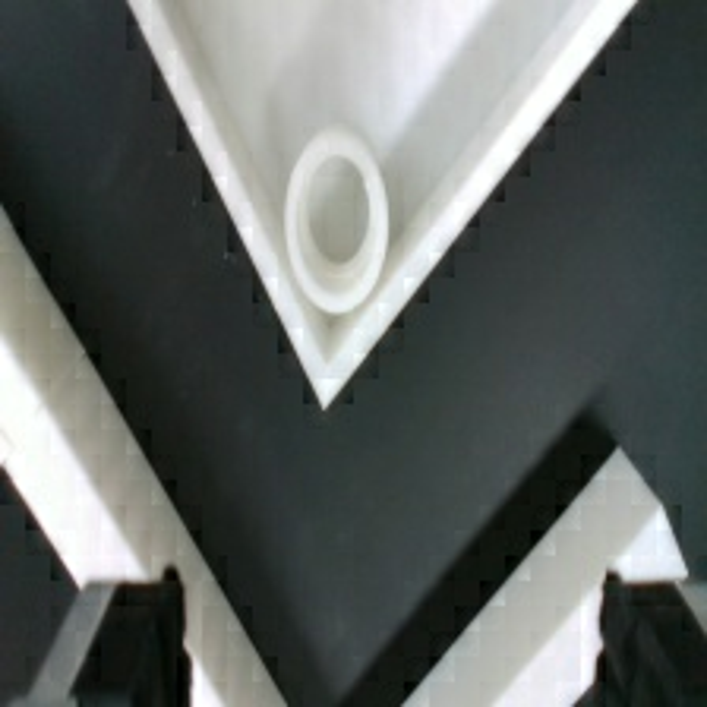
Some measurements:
Distance between the point at x=291, y=149 and the point at x=468, y=80 please
In centimetres, please. Roughly is fine.
=> approximately 6 centimeters
How far from the camera would you say the point at x=241, y=465 is? In centimetres, please. Roughly is fine.
=> approximately 20 centimeters
Along the viewing direction, how far away is the point at x=342, y=213? In centimetres, please. Roughly is fine.
=> approximately 18 centimeters
What's the as-the-crow-flies distance from the point at x=241, y=465 to the point at x=194, y=484? In centimetres, please. Roughly is fine.
=> approximately 2 centimeters
How far is it from the point at x=522, y=39 over to the point at x=17, y=541? In centimetres, please. Roughly is fine.
=> approximately 22 centimeters
I need to know if the point at x=17, y=541 is closer than 10 centimeters to the camera. (yes/no)
=> no
Say the depth of the point at x=291, y=149. In centimetres, please. Roughly is fine.
=> approximately 18 centimeters
What's the z-distance of the point at x=194, y=484 from the camera? In centimetres, please. Roughly is fine.
=> approximately 20 centimeters
